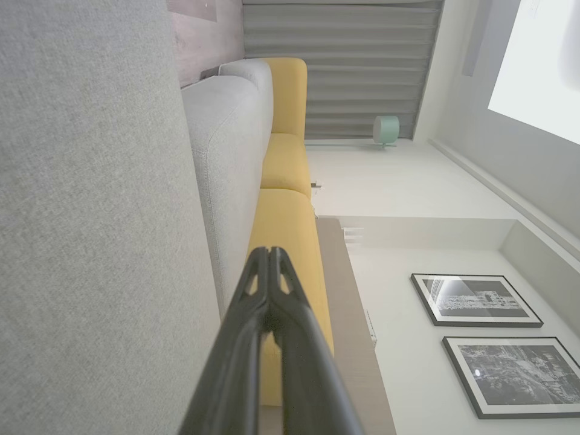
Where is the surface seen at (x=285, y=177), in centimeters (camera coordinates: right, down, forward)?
(-3.2, -25.2, 190.7)

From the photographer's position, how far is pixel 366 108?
377.8cm

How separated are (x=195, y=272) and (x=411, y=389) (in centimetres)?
136.5

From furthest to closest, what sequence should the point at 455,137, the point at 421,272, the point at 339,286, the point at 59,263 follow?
1. the point at 455,137
2. the point at 421,272
3. the point at 339,286
4. the point at 59,263

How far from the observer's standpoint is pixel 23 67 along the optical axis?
126 millimetres

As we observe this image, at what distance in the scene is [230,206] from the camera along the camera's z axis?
0.762m

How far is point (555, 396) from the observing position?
128.5 centimetres

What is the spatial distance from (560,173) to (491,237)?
61.5 cm

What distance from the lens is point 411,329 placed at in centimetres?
162.5

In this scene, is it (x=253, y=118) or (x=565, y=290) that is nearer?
(x=253, y=118)

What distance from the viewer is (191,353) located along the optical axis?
0.350 m

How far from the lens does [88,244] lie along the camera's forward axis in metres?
0.170

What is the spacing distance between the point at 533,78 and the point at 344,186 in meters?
1.627

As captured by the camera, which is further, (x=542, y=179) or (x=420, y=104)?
(x=420, y=104)

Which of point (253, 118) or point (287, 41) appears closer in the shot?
point (253, 118)

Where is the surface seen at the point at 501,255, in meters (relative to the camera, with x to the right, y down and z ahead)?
(1.526, 0.280, 2.208)

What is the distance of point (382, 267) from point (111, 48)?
6.845 ft

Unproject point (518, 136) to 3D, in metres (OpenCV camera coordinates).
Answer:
(1.882, -0.672, 2.552)

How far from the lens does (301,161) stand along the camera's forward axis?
226.0 cm

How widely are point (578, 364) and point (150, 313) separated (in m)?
2.046

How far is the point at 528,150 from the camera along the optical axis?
2.422 m

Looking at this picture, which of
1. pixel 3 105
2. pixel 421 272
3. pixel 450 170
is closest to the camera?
pixel 3 105

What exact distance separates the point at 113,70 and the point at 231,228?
60.8 centimetres
